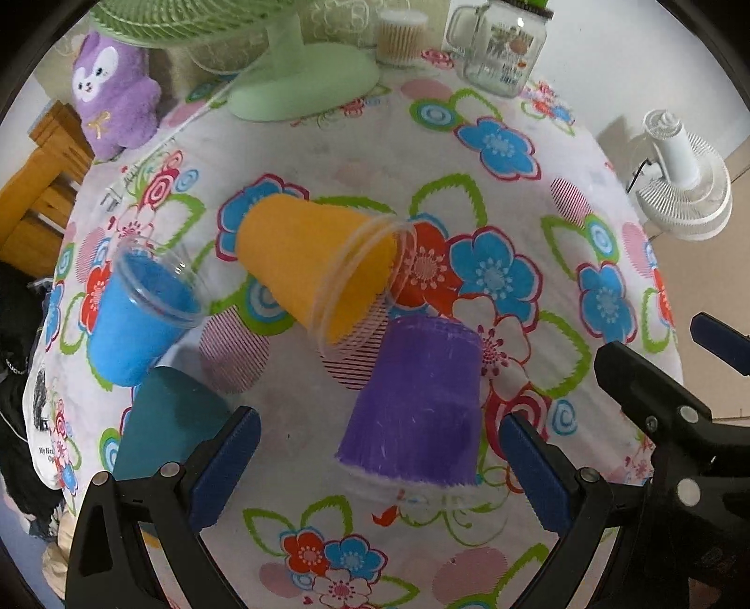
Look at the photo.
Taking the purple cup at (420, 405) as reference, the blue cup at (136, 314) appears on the left side in the photo.
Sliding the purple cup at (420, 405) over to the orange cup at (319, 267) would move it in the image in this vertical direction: up.
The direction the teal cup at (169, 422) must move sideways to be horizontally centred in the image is right.
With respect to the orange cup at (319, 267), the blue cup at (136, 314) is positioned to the left in the frame.
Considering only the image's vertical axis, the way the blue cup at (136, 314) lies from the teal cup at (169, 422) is up.
